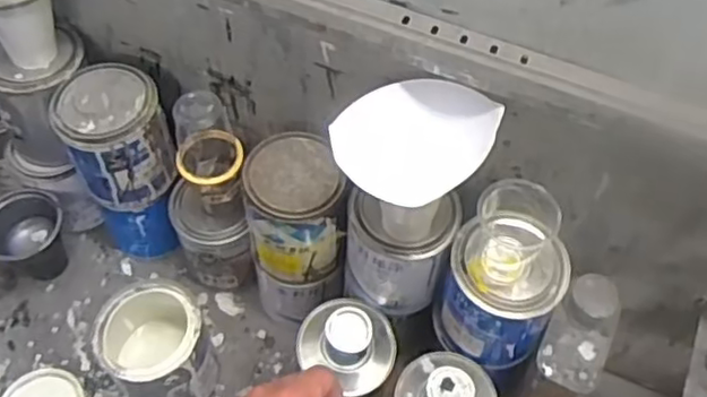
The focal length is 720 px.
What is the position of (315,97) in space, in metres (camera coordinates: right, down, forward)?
(-0.039, -0.105, 0.728)

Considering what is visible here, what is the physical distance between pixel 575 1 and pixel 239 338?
1.951 feet

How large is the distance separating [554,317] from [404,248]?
0.18 m

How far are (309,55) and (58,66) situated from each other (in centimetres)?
29.4

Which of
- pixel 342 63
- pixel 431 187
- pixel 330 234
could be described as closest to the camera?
pixel 431 187

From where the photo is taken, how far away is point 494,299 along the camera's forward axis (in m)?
0.67

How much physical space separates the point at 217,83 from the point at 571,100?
403 mm

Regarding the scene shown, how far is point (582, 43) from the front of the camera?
53.1 centimetres

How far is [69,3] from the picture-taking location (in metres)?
0.77

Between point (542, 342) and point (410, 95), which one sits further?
point (542, 342)

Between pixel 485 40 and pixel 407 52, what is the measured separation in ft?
0.21

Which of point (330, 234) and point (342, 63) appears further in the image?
point (330, 234)

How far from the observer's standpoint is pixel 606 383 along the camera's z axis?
88.3 cm

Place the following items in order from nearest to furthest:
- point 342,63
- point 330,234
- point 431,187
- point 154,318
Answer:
1. point 431,187
2. point 342,63
3. point 330,234
4. point 154,318

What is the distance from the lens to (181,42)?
755 millimetres

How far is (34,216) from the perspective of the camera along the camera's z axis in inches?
35.59

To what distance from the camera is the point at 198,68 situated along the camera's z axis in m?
0.78

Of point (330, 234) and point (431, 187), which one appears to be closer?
point (431, 187)

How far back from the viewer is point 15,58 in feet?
2.49

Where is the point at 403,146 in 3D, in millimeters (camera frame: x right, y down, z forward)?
(41, -43, 576)

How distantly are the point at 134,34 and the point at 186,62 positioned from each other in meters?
0.07

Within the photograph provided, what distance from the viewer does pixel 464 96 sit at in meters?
0.59

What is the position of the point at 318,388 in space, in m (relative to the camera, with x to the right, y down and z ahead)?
(-0.025, 0.139, 0.554)
